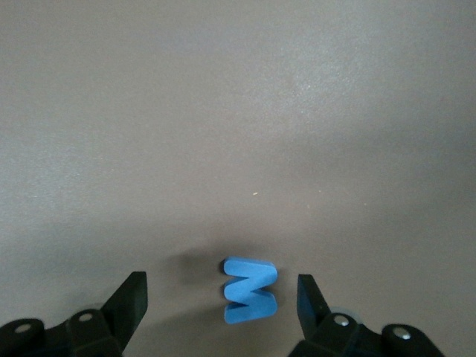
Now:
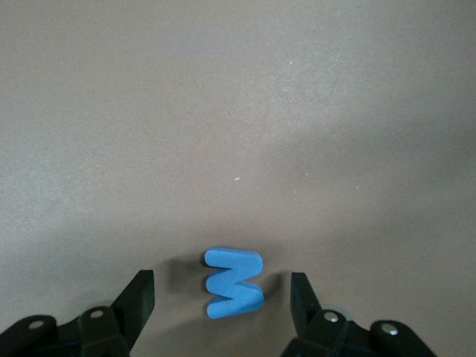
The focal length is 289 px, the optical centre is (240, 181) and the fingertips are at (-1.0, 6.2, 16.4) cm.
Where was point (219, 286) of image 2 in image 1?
[237, 294]
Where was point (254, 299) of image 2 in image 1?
[269, 306]
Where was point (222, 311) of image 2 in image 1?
[239, 316]
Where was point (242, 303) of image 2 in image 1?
[257, 310]
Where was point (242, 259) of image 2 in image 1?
[258, 269]
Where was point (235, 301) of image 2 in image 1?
[251, 308]
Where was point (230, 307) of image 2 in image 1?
[246, 313]
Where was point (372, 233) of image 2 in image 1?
[376, 234]
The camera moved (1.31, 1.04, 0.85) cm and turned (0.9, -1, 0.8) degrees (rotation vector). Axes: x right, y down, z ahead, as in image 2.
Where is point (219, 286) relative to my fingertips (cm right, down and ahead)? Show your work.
Same point in image 1: (237, 294)
Lens distortion: small
With the camera's turn undone = (237, 294) rotated by (-0.9, 1, -0.8) degrees = (244, 299)
Parallax in x = 244 − 219 = 25 px
Pixels from centre = 244 − 240 = 4 px
Depth = (focal length × move right − pixels from centre × move ahead) / parallax = (289 × 1.31 − 4 × 0.85) / 25 = (378.59 − 3.4) / 25 = 375.19 / 25 = 15.0 cm
Right of the camera = (x − centre x) × depth / focal length = (219 − 240) × 15.0 / 289 = -1.1 cm
Down from the camera = (y − centre y) × depth / focal length = (286 − 181) × 15.0 / 289 = 5.4 cm
Offset = (right, down, depth) − fingertips = (-1.1, 5.4, 15.0) − (-1.0, 6.2, 16.4) = (-0.1, -0.8, -1.4) cm
Would the fingertips close on that exact spot? yes
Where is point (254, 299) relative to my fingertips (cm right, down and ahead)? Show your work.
Same point in image 1: (269, 306)
Lens distortion: small
With the camera's turn undone = (269, 306) rotated by (-0.9, 1, -0.8) degrees = (276, 311)
Parallax in x = 276 − 254 = 22 px
Pixels from centre = 276 − 240 = 36 px
Depth = (focal length × move right − pixels from centre × move ahead) / parallax = (289 × 1.31 − 36 × 0.85) / 22 = (378.59 − 30.6) / 22 = 347.99 / 22 = 15.8 cm
Right of the camera = (x − centre x) × depth / focal length = (254 − 240) × 15.8 / 289 = 0.8 cm
Down from the camera = (y − centre y) × depth / focal length = (299 − 181) × 15.8 / 289 = 6.5 cm
Offset = (right, down, depth) − fingertips = (0.8, 6.5, 15.8) − (-1.0, 6.2, 16.4) = (1.8, 0.3, -0.6) cm
Would the fingertips close on that exact spot? yes
